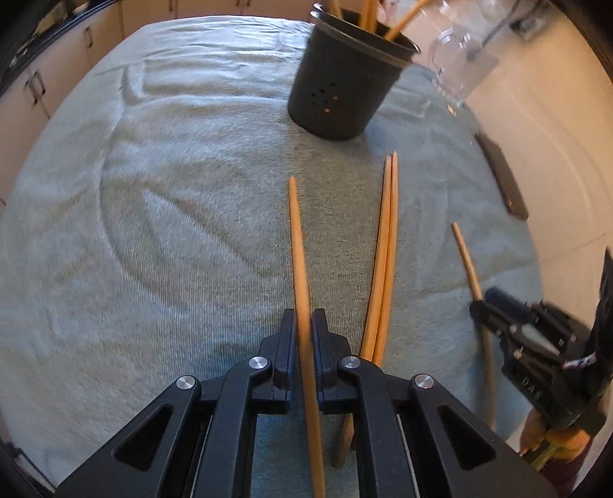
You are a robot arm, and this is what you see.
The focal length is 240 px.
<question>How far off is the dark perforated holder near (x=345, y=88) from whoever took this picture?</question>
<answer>The dark perforated holder near (x=345, y=88) lies at roughly 131 millimeters from the camera.</answer>
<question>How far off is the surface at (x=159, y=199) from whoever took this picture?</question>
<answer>The surface at (x=159, y=199) lies at roughly 128 millimeters from the camera.</answer>
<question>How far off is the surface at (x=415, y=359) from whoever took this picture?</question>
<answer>The surface at (x=415, y=359) lies at roughly 141 millimeters from the camera.</answer>
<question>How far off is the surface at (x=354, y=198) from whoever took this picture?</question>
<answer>The surface at (x=354, y=198) lies at roughly 169 millimeters from the camera.</answer>
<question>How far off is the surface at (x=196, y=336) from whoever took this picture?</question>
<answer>The surface at (x=196, y=336) lies at roughly 112 millimeters from the camera.</answer>
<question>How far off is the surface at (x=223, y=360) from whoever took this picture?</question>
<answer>The surface at (x=223, y=360) lies at roughly 112 millimeters from the camera.</answer>
